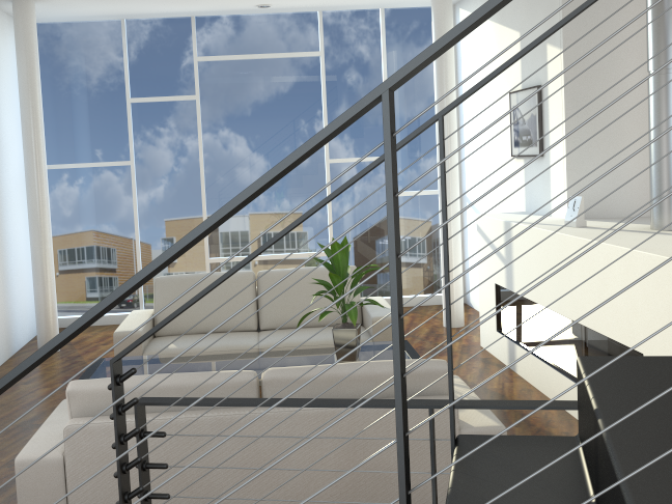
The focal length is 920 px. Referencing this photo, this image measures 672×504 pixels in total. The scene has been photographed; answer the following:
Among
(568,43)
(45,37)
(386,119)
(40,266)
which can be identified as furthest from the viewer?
(45,37)

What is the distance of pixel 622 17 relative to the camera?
494 centimetres

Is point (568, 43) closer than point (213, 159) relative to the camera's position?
Yes

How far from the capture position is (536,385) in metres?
4.83

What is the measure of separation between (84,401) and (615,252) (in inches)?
83.7

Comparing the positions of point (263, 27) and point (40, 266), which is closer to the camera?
point (40, 266)

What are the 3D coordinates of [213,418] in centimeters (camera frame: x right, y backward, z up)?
(-40, -296, -53)

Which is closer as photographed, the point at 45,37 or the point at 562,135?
the point at 562,135

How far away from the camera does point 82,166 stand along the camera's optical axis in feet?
23.6

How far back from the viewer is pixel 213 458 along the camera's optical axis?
2.96m

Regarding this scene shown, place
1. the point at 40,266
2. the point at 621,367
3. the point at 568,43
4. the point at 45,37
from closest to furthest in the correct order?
the point at 621,367 < the point at 568,43 < the point at 40,266 < the point at 45,37

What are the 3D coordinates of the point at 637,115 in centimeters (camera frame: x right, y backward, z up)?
(161, -499, 73)

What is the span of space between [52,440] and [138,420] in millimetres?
1101

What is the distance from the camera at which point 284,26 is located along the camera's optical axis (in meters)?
7.27

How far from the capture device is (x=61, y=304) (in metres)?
7.30

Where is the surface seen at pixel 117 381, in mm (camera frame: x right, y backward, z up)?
(-484, -2026, -286)

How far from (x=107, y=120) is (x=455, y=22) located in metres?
2.88

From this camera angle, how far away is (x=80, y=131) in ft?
23.6

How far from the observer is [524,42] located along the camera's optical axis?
5.66 meters

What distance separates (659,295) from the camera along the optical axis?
3357mm

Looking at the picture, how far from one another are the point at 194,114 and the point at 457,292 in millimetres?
2525

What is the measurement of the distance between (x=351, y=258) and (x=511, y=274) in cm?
251

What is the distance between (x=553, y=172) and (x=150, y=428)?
3156mm
